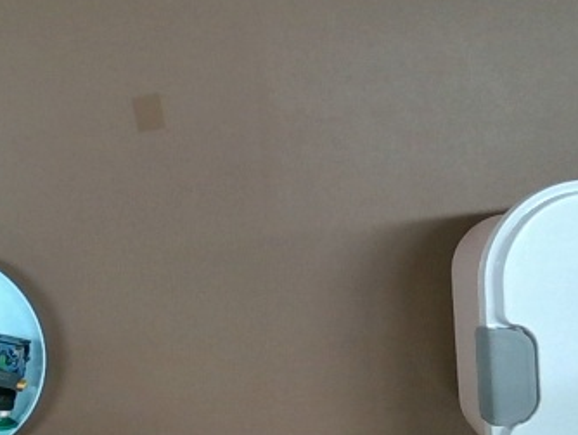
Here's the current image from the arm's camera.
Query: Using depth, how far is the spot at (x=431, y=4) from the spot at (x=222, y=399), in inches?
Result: 14.8 inches
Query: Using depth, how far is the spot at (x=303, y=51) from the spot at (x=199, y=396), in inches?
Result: 12.1 inches
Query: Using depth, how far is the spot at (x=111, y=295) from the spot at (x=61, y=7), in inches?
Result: 9.7 inches
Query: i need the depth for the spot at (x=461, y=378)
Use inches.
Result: 22.7 inches
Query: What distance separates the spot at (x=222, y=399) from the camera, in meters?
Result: 0.578 meters
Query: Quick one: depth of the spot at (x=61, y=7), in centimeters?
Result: 56.2 centimeters
